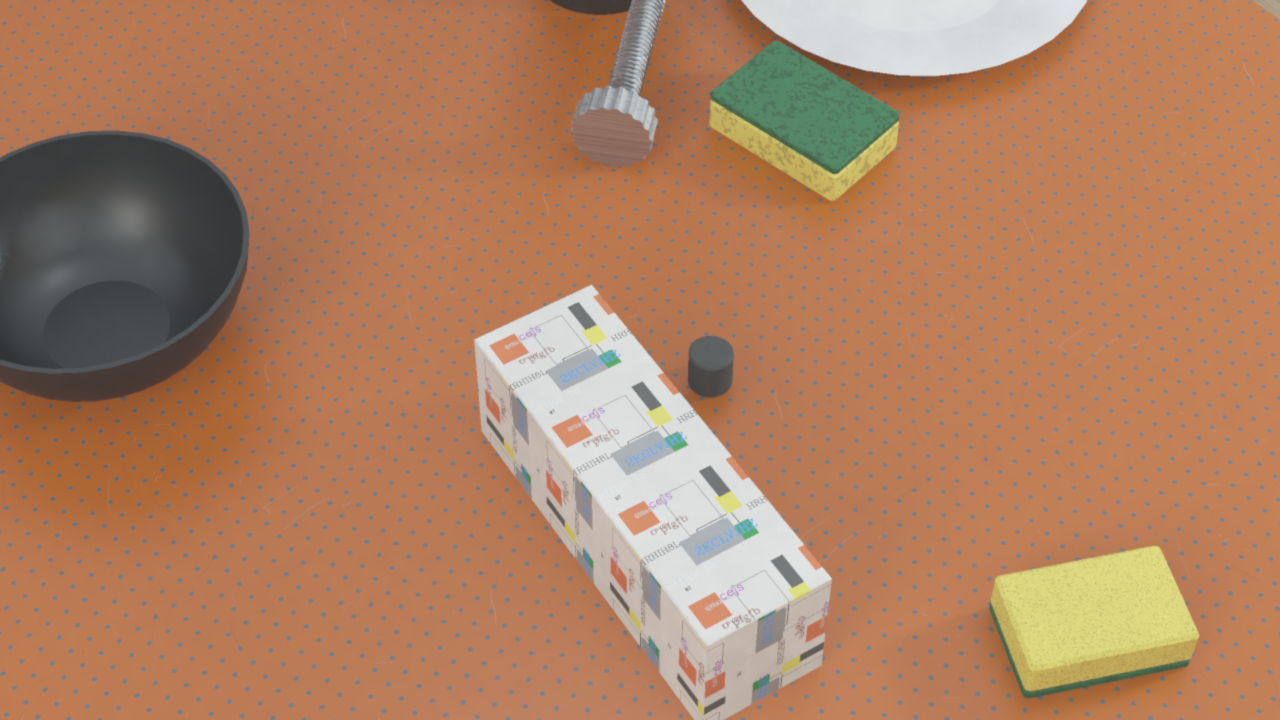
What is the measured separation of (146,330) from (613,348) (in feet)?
0.902

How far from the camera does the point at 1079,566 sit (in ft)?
3.696

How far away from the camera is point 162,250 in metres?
1.276

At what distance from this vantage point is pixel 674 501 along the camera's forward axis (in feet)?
3.578

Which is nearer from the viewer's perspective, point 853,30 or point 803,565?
point 803,565

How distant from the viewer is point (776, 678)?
110.4 cm

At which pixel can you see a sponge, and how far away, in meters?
(804,120), 1.321 meters

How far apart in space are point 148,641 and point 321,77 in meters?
0.402

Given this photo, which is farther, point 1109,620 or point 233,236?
point 233,236

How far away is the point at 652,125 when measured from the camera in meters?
1.319

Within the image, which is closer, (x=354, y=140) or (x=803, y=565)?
(x=803, y=565)

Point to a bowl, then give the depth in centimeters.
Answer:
(113, 262), 127.9 centimeters

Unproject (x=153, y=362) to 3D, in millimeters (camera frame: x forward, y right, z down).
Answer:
(1163, -246, 1)

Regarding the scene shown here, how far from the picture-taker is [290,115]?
1.363m

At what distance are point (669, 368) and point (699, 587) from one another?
0.208 meters

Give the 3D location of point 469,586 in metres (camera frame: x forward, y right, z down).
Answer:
(1.152, -0.085, 0.113)

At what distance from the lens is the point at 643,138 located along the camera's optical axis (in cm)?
131.4

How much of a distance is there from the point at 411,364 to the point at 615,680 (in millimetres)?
227

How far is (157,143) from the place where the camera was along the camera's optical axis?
125.2 centimetres
